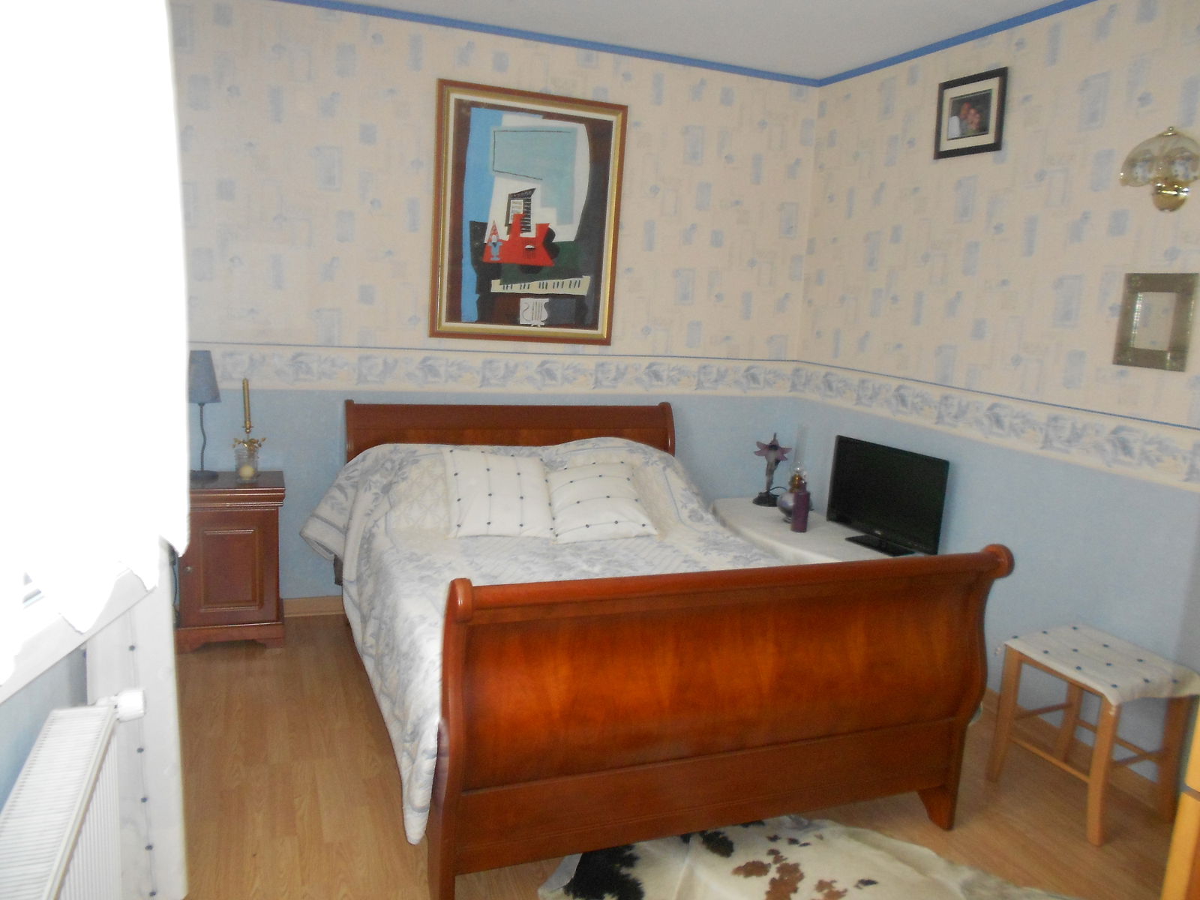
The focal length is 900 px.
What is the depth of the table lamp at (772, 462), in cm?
442.7
